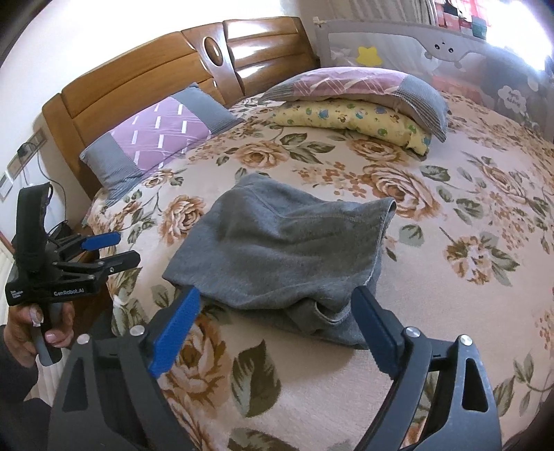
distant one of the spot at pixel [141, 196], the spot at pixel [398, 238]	the spot at pixel [141, 196]
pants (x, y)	[284, 243]
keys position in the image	not found
